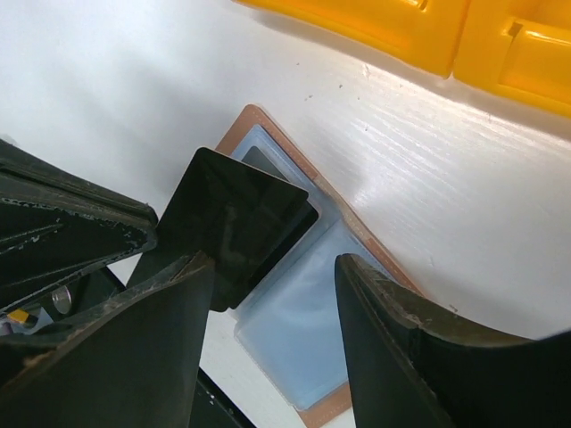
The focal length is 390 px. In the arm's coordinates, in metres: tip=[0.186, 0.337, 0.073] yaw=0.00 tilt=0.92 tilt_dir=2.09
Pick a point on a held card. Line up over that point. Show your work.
Held card: at (238, 215)
Going straight down, the gripper lands at: (332, 239)
Offset right in the image ≈ -0.023 m
Offset up in the image ≈ 0.014 m
Image right, in the arm's axes = (cos(yaw), sin(yaw)) = (cos(0.00), sin(0.00)) = (1.000, 0.000)
Image up, in the arm's axes = (-sin(yaw), cos(yaw)) = (0.000, 1.000)
Move = offset right · image right + offset up · image up = -0.023 · (1.000, 0.000) + 0.014 · (0.000, 1.000) = (-0.023, 0.014) m
Goal = tip + move = (0.186, 0.337) + (-0.023, 0.014) = (0.163, 0.351) m
Distance to move = √((-0.023)² + 0.014²) = 0.027 m
Lined up before moving (within 0.02 m)? 0.027 ≥ 0.02, so no
